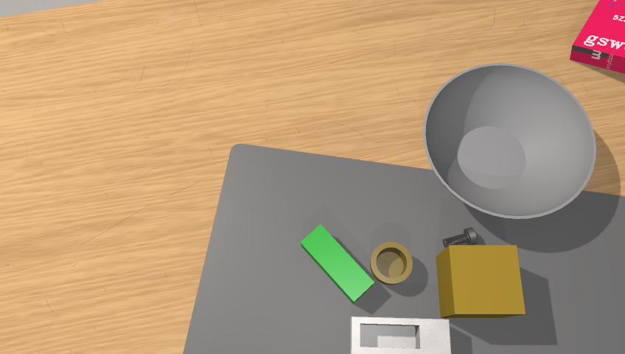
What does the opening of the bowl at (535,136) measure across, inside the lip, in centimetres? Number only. 13.7
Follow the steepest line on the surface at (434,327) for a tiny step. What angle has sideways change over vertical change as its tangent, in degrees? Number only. 90
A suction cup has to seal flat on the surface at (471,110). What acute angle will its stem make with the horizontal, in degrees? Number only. 46
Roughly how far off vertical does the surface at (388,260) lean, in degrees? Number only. 90
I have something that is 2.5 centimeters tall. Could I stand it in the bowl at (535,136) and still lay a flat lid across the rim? yes
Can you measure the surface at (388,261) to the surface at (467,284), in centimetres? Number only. 7.5
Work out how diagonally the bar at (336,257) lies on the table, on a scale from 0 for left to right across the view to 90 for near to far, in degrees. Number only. 48
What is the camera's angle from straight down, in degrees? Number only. 19
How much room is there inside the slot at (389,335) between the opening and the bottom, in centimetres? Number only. 2.2
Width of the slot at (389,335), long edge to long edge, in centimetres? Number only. 1.7
